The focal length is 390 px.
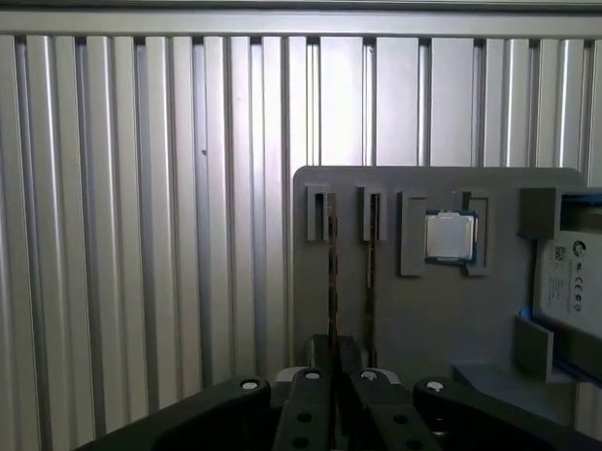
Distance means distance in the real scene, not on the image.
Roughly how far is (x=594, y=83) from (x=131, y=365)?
392 mm

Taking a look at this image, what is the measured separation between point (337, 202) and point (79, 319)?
0.203 metres

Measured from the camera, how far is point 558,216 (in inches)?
9.14

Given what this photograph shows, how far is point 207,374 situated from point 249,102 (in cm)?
19.9

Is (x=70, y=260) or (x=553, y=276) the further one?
(x=70, y=260)

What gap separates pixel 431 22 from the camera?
266 mm

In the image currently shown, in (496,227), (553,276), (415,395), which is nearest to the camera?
(415,395)

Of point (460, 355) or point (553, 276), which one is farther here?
point (460, 355)

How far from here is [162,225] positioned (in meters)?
0.271

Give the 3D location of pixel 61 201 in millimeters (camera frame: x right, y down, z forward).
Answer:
(-168, -17, 269)

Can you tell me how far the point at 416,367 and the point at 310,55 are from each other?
0.234 m

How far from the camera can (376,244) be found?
25.8 cm

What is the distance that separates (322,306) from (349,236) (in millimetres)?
53

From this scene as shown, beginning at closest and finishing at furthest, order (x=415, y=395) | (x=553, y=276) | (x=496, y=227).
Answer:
1. (x=415, y=395)
2. (x=553, y=276)
3. (x=496, y=227)

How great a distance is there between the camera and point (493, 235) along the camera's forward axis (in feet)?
0.852

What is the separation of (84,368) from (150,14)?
0.255 metres

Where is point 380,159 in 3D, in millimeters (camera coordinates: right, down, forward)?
(56, -47, 271)

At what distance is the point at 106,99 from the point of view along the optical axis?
0.867 feet

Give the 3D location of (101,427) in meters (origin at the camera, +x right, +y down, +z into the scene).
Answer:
(-0.147, 0.149, 0.281)

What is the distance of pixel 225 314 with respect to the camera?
0.277 metres

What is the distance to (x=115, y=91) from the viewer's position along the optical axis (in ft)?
0.868

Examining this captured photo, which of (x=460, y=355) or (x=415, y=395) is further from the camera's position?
(x=460, y=355)

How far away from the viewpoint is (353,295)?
0.270 m
